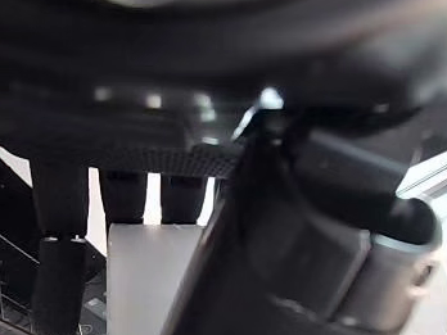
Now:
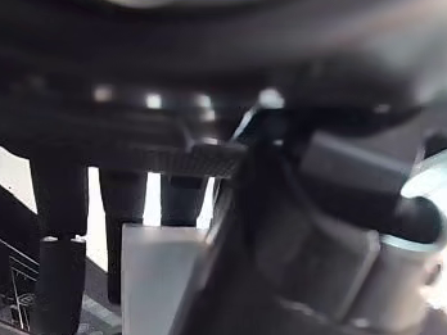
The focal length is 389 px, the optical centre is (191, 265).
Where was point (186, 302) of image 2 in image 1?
on the gripper
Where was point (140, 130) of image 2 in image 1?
on the gripper
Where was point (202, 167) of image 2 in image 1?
on the gripper
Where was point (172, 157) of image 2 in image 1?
on the gripper
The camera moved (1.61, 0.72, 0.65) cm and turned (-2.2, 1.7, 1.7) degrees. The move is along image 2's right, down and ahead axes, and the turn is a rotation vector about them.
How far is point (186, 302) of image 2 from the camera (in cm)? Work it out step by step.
Same point in image 1: it moves with the camera, so can't triangulate
Depth ≈ 6.7 cm
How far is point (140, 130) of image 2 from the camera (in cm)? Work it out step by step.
Same point in image 1: it moves with the camera, so can't triangulate
Depth ≈ 5.8 cm
